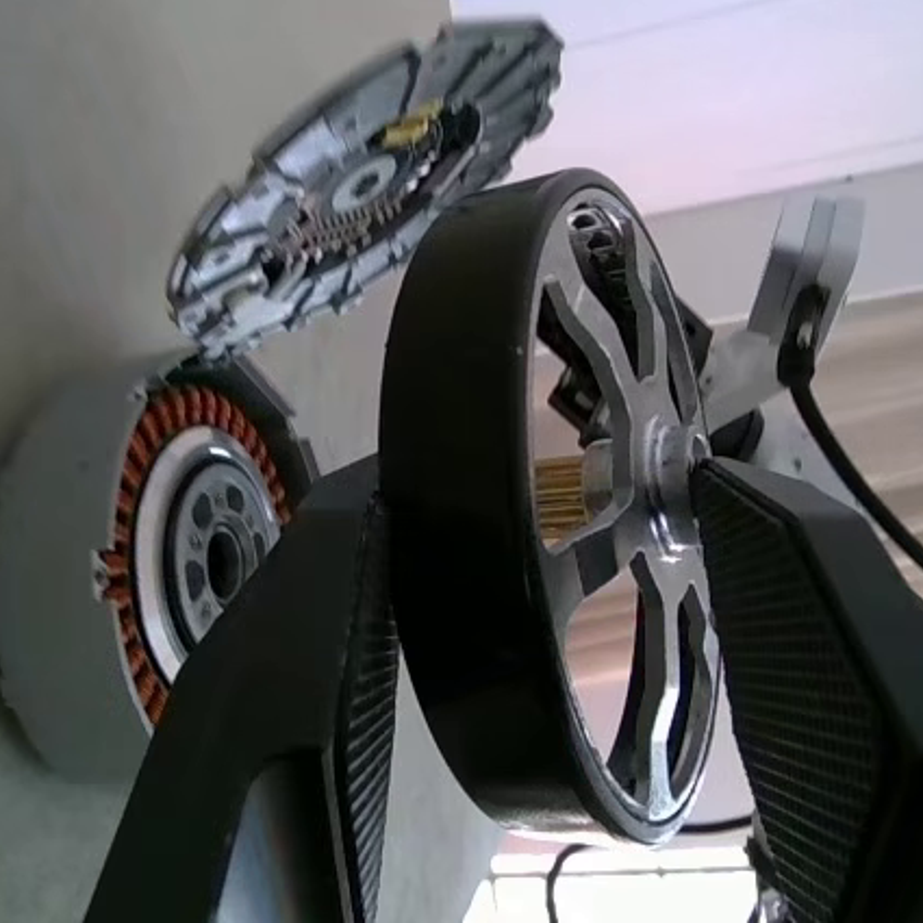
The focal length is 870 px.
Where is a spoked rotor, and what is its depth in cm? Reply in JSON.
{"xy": [450, 424], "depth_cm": 8.3}
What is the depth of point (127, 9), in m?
0.225
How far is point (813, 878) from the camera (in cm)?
6.9
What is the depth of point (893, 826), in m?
0.064
